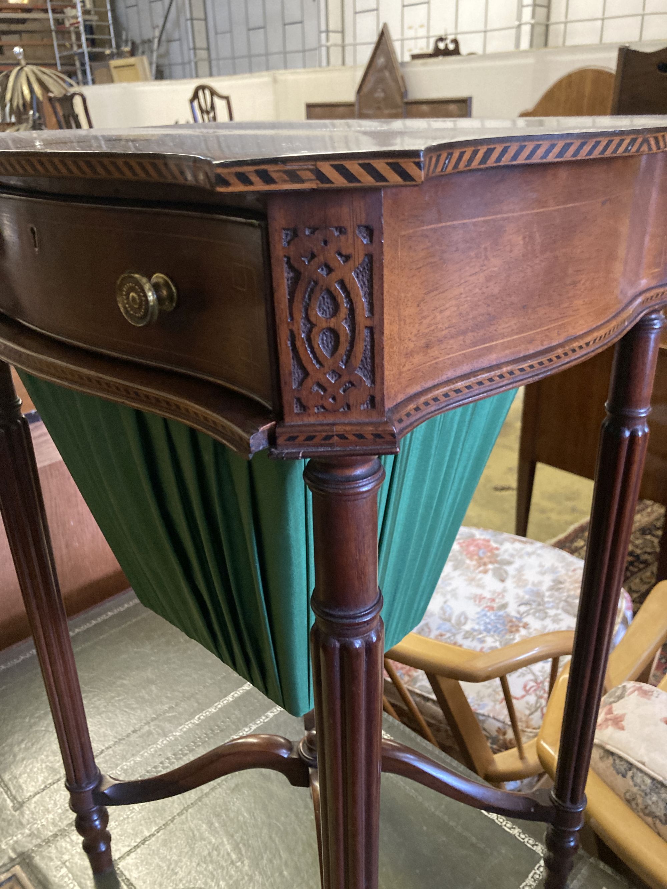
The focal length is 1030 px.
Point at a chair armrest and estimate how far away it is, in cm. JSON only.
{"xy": [479, 660], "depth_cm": 109.8}
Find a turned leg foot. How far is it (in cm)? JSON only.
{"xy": [92, 828], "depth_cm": 101.7}
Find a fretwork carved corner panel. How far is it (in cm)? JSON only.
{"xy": [330, 308], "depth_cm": 61.0}
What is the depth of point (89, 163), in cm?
62.9
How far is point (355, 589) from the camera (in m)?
0.668
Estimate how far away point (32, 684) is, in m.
1.279
